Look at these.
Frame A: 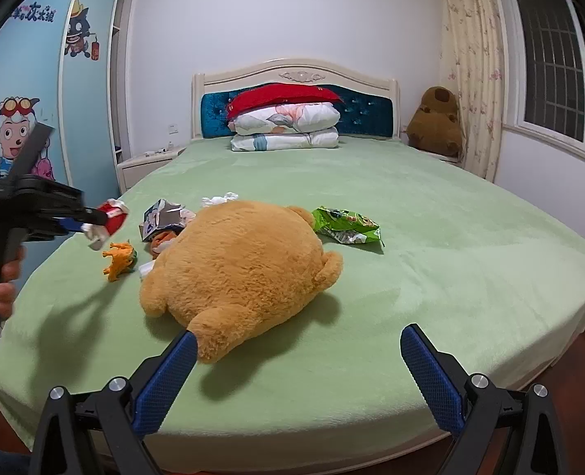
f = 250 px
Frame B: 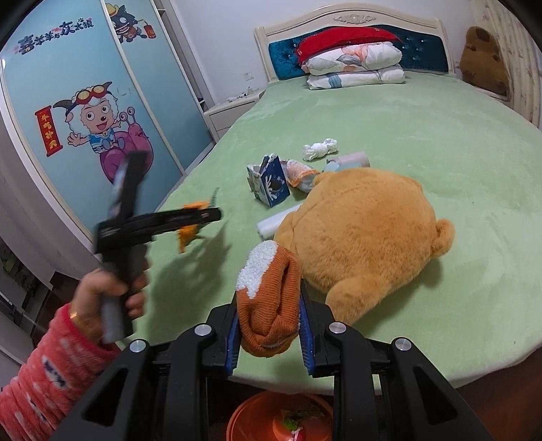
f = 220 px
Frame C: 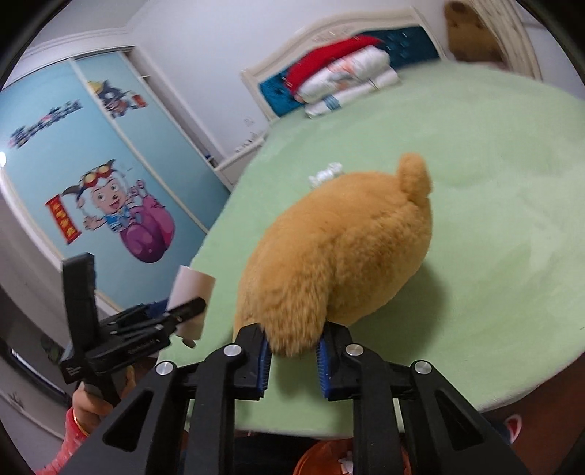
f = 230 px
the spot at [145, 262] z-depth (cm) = 112.0
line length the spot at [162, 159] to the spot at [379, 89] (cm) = 161.6
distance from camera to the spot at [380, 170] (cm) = 41.5
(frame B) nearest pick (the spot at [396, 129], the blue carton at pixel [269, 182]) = blue carton at pixel [269, 182]
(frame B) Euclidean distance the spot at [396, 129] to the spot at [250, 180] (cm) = 45.7
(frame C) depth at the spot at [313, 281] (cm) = 10.0
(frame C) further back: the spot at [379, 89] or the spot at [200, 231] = spot at [200, 231]
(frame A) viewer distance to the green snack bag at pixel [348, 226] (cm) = 39.2
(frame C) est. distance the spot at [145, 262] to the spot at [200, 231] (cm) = 56.7
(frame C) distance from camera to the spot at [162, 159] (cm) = 140.7
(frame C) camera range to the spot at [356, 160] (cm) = 49.9
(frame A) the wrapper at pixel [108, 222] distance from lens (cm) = 25.9
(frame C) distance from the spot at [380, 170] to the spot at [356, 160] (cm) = 10.4
